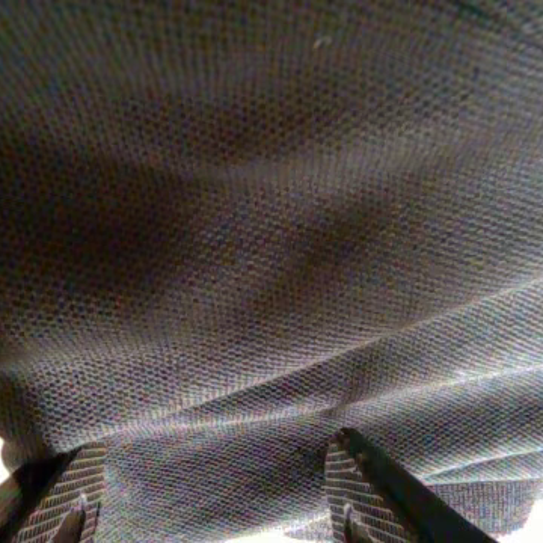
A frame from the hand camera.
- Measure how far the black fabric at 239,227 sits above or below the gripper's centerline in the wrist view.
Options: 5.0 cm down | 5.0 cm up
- 5.0 cm up
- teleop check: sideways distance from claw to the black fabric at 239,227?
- 0.3 cm right.
